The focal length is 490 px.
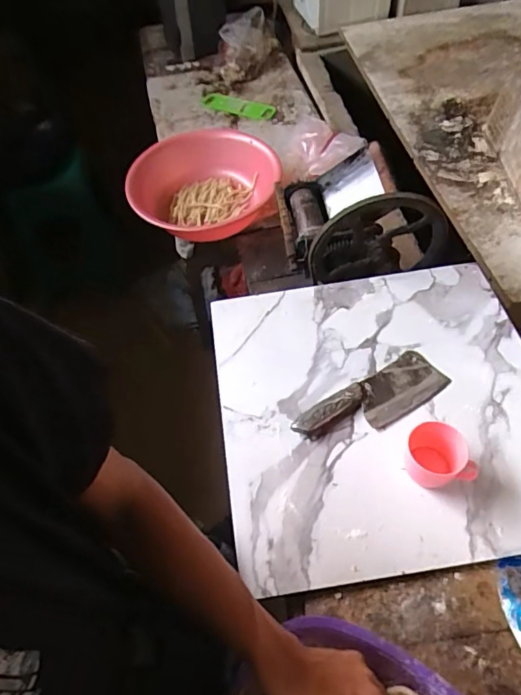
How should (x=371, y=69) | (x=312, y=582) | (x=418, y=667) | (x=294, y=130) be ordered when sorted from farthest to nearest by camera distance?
(x=371, y=69) → (x=294, y=130) → (x=312, y=582) → (x=418, y=667)

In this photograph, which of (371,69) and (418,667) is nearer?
(418,667)

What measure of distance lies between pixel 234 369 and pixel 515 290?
0.728 meters

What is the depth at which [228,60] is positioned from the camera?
1774 mm

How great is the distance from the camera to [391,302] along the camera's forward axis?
85.7cm

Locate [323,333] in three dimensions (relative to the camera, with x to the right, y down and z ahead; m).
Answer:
(0.106, -0.023, 0.825)

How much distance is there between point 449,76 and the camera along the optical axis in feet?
5.799

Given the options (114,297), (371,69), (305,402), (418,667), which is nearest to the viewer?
(418,667)

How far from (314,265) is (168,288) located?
106.8 centimetres

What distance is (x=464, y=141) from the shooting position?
1.428m

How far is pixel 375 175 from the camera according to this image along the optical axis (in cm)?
97.2

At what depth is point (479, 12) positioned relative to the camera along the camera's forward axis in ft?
6.127

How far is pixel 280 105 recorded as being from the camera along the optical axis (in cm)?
174.3

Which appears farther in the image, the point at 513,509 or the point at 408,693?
the point at 513,509

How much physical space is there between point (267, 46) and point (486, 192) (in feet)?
3.247

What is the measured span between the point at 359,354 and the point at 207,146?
908mm

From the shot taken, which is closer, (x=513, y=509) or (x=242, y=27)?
(x=513, y=509)

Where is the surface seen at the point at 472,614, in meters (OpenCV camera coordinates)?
(0.252, 0.317, 0.580)

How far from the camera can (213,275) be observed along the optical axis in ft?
6.035

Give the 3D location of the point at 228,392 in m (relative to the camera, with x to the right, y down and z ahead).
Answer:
(-0.049, 0.070, 0.765)

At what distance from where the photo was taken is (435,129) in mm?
1504

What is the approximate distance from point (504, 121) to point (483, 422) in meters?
1.083

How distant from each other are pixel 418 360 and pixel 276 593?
1.327ft
